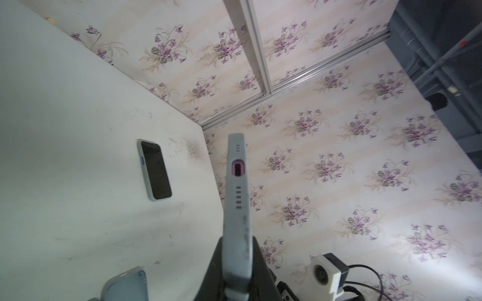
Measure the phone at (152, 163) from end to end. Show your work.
Actual size ~ 14.8 cm
Edges: (146, 140), (161, 199)
Size in the image = sqrt((161 - 146)**2 + (199 - 140)**2) = 61 px
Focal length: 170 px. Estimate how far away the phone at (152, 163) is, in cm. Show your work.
Depth = focal length * actual size / size in the image = 170 * 14.8 / 61 = 41.2 cm
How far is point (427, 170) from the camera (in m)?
0.644
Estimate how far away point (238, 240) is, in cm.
6.6
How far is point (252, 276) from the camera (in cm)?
6.6
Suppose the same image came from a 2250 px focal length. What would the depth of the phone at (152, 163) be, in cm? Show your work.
Depth = focal length * actual size / size in the image = 2250 * 14.8 / 61 = 545.9 cm
